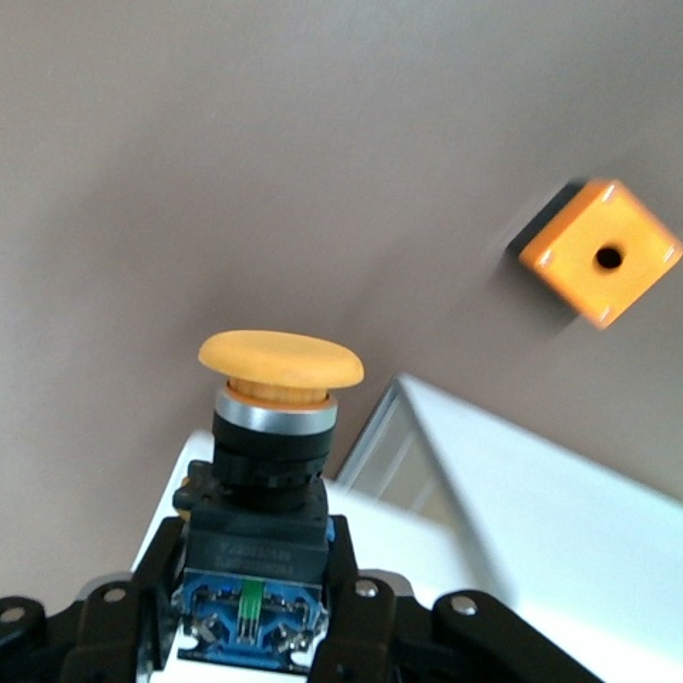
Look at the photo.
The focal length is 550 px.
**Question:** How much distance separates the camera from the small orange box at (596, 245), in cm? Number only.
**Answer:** 38.8

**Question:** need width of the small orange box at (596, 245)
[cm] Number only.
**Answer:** 9.9

